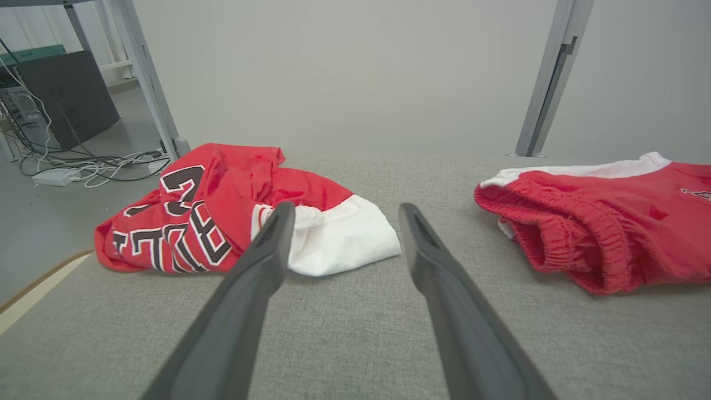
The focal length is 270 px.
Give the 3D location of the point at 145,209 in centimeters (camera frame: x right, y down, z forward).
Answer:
(-19.6, 1.6, 25.0)

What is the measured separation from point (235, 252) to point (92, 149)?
1770mm

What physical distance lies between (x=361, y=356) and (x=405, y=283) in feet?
0.198

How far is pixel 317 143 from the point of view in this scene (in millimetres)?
751

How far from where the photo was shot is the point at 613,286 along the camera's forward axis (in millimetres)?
169

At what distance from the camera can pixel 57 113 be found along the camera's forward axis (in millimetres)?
1299

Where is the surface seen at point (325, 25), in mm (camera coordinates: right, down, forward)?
(-65, -368, 591)

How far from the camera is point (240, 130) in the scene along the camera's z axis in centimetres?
78.1

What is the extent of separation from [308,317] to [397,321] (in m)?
0.061

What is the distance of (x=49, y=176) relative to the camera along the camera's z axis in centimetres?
113.4

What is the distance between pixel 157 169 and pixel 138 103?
1.358 meters

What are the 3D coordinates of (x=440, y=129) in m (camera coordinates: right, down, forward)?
(0.209, -0.156, 0.664)

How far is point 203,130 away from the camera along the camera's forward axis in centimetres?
80.8

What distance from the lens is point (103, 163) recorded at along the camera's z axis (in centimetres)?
122.0

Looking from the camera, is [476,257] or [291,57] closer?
[476,257]

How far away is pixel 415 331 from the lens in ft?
0.571

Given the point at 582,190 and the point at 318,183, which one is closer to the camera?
the point at 582,190

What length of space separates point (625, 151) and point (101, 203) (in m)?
1.654

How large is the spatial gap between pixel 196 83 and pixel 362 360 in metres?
0.815

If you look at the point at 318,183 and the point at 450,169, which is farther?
the point at 450,169

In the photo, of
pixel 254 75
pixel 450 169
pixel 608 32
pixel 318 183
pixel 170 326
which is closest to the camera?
pixel 170 326

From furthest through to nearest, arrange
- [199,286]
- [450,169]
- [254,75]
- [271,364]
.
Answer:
[254,75], [450,169], [199,286], [271,364]

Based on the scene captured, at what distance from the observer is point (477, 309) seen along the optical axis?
0.205 ft
